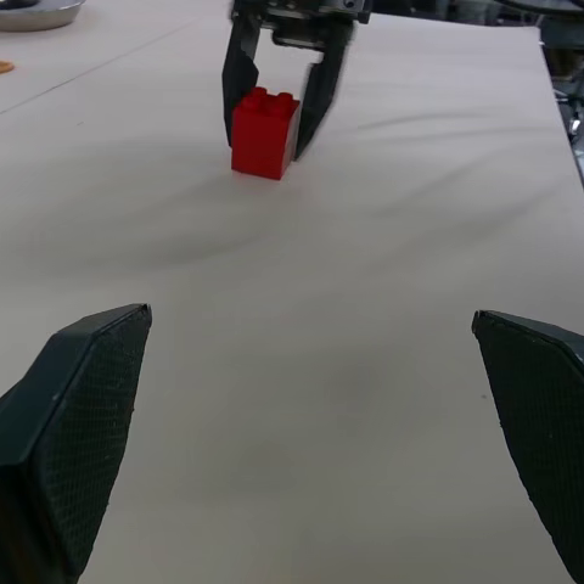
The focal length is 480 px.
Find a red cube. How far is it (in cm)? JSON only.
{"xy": [263, 132], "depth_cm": 27.8}
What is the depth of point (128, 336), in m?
0.088
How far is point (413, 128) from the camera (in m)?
0.369
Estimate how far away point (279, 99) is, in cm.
27.9
